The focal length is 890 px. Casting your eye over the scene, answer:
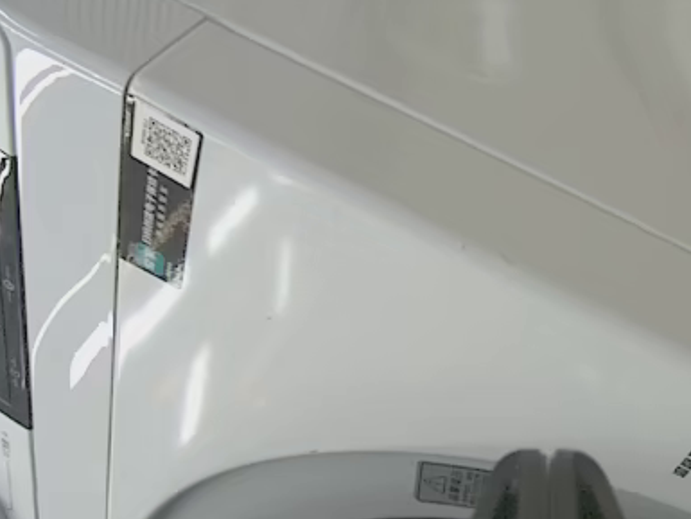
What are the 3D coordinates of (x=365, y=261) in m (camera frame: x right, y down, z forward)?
(0.007, 0.001, 0.268)

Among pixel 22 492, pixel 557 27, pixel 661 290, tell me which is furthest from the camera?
pixel 22 492

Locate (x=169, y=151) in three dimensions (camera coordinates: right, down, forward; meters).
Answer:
(-0.050, -0.031, 0.281)

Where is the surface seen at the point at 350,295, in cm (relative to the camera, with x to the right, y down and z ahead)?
(0.2, 1.2, 27.8)

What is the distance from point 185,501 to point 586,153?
21.6 cm

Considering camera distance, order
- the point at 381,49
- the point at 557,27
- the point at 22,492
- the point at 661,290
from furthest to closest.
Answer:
the point at 22,492, the point at 557,27, the point at 381,49, the point at 661,290

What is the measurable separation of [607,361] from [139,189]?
0.155 meters

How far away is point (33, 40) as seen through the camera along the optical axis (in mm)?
283

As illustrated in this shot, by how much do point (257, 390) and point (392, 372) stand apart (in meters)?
0.059

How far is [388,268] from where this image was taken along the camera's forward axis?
26.6 cm

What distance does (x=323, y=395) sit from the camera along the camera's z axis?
12.37 inches

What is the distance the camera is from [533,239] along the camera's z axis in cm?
26.5

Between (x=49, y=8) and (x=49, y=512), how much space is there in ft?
0.879

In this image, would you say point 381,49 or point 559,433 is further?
point 381,49

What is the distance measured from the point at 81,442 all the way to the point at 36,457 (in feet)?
0.128

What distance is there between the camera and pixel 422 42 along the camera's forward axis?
330 mm

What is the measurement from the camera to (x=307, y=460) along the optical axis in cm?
33.6

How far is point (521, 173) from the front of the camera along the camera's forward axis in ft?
0.938

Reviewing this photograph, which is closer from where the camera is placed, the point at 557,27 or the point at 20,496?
the point at 557,27

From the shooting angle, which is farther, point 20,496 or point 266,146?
point 20,496

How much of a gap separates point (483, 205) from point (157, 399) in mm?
162

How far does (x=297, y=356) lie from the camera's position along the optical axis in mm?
308

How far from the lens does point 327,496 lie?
1.060 feet
